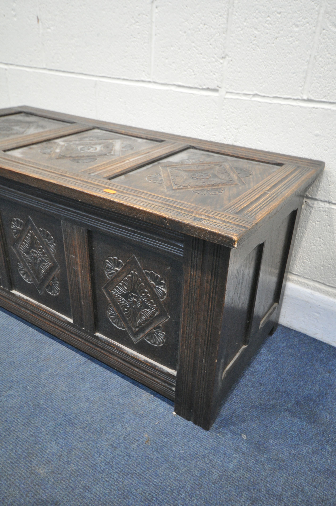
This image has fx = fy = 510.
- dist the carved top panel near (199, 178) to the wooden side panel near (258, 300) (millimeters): 328
